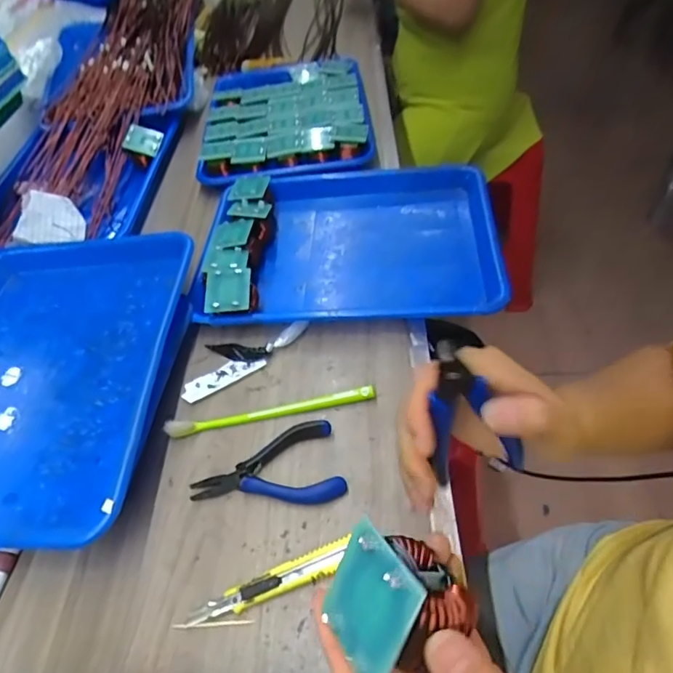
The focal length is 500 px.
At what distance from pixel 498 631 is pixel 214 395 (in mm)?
332

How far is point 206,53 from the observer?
3.574 ft

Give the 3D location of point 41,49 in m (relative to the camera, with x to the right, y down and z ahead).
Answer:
(-0.518, -0.504, 0.870)

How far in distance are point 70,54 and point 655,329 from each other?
1750 mm

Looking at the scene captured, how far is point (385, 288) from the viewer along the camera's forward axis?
0.532 metres

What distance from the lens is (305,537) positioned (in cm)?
38.4

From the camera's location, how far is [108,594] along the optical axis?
37.6 centimetres

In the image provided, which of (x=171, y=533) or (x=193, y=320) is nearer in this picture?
(x=171, y=533)

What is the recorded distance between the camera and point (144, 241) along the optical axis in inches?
22.18

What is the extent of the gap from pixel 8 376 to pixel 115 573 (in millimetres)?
232

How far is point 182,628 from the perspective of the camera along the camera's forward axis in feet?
1.158

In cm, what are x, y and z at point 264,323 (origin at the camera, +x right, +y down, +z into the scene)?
(-7.4, -1.3, 50.7)

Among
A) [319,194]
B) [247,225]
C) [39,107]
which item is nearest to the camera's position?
[247,225]

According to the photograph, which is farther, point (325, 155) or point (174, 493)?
point (325, 155)

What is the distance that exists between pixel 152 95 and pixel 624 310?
1.454m

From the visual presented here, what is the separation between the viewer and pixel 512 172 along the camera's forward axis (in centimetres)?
121.0

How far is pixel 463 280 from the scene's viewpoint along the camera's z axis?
0.538 metres

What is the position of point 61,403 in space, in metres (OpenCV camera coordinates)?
(-0.254, 0.062, 0.457)

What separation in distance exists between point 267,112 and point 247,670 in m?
0.737

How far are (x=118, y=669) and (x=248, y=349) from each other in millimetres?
274

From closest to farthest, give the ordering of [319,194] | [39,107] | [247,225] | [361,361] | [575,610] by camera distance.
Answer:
[575,610] < [361,361] < [247,225] < [319,194] < [39,107]

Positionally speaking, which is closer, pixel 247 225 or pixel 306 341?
pixel 306 341

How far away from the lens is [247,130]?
76.2 cm
